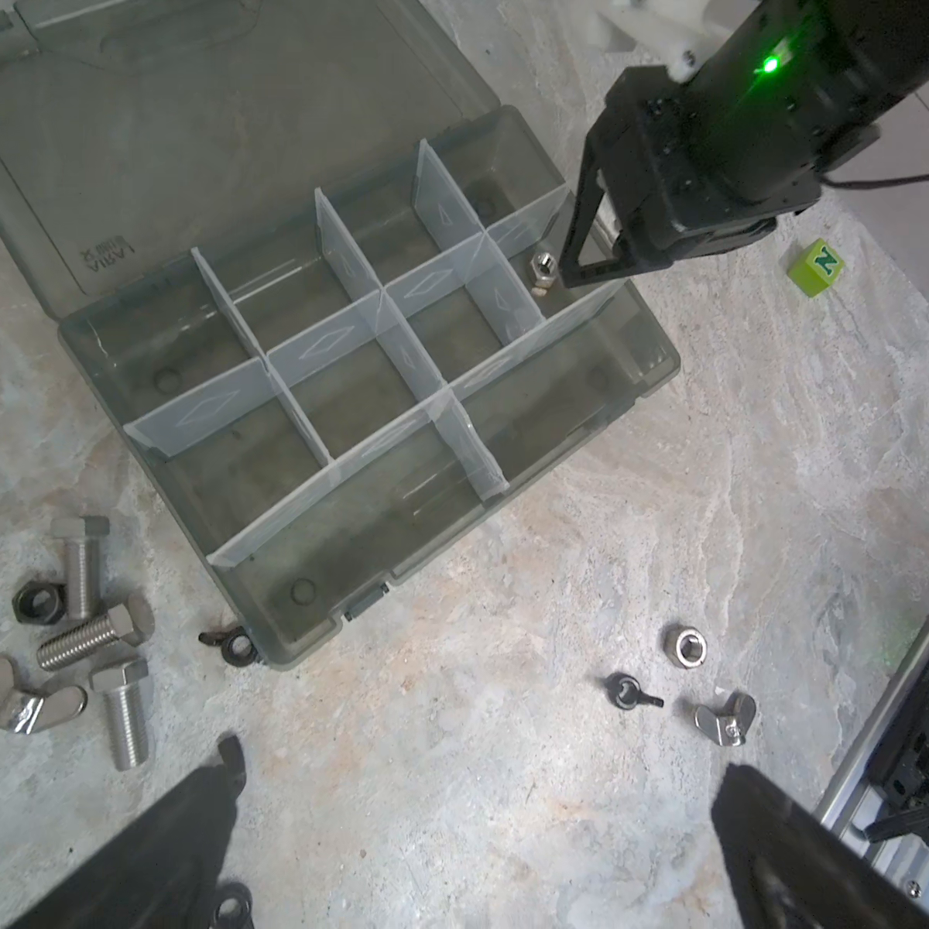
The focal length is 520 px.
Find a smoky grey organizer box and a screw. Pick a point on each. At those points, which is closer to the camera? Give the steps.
Smoky grey organizer box: pixel (265, 179), depth ~ 34.2 cm
Screw: pixel (115, 682), depth ~ 25.6 cm
Depths: 25.6 < 34.2
Closer to the camera: screw
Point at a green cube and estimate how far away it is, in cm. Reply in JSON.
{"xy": [817, 265], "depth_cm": 42.5}
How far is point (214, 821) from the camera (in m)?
0.086
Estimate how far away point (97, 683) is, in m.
0.255
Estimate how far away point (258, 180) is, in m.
0.341
